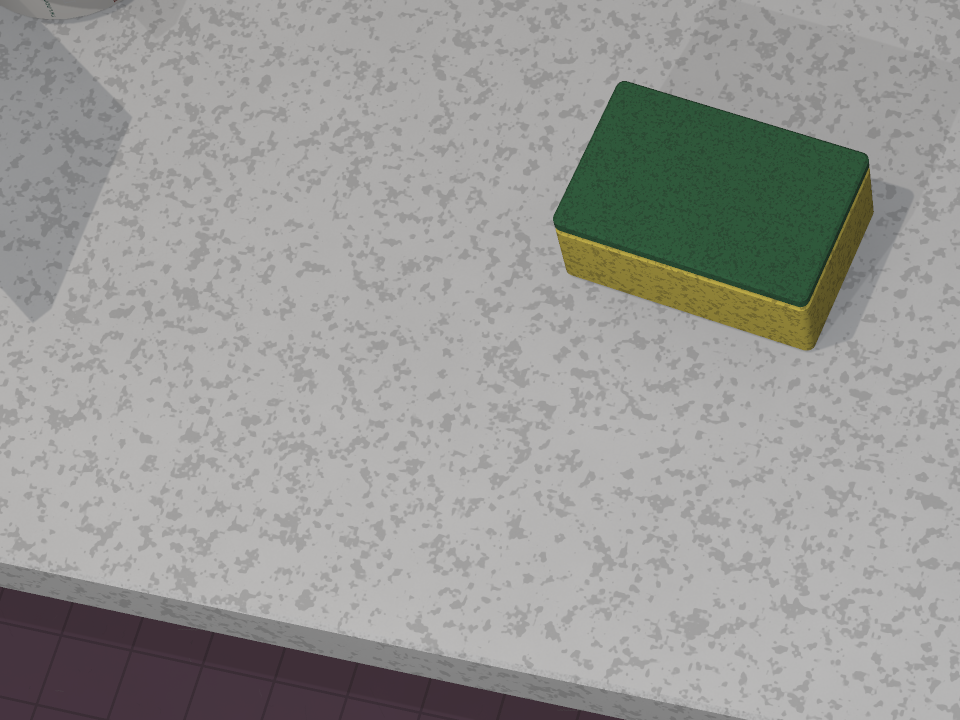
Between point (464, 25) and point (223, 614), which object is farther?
point (464, 25)

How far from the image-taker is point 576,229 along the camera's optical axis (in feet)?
3.982

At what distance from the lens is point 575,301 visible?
1.246 m

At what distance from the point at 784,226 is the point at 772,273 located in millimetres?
19

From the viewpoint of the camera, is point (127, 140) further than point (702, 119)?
Yes

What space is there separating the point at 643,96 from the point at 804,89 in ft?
0.240

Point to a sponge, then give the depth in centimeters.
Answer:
(715, 214), 120.7 centimeters

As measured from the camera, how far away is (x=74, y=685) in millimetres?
2202

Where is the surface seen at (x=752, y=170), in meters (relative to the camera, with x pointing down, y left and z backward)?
(-0.067, -0.097, -1.213)

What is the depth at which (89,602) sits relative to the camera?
1247 mm

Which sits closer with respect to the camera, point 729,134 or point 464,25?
point 729,134

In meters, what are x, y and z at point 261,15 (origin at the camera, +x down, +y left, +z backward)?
(-0.134, 0.085, -1.324)

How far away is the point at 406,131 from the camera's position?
1.290 m

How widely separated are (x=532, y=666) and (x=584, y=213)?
0.163 metres

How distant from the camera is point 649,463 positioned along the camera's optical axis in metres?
1.212

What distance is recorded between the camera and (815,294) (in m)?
1.197

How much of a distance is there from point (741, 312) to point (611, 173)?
0.224ft

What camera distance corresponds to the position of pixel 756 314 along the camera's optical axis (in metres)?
1.211
